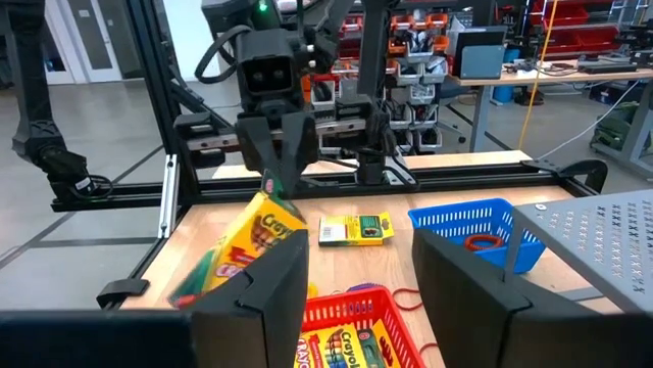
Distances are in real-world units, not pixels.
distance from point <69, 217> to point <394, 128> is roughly 2.33 m
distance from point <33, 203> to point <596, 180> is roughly 3.32 m
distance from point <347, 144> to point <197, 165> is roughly 0.16 m
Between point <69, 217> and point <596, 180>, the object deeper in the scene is point <69, 217>.
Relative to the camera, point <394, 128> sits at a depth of 2.26 m.
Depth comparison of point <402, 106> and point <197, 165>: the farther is point <402, 106>.
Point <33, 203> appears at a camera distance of 2.47 m.
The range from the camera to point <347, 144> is 0.36 m.
